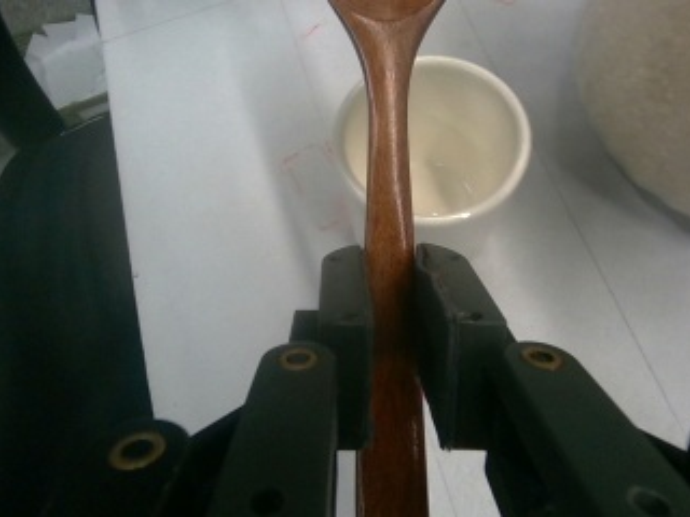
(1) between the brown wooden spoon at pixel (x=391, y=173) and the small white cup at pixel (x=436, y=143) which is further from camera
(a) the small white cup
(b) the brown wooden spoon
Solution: a
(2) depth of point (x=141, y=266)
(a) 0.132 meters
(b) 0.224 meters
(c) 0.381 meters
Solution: b
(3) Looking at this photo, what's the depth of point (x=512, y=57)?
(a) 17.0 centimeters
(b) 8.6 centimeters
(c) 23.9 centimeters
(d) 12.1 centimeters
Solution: c
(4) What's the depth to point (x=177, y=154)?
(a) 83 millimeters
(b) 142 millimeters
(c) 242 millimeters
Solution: c
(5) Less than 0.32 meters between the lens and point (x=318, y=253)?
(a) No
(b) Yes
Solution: b
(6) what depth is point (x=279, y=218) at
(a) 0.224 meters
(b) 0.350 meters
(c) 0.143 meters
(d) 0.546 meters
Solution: a
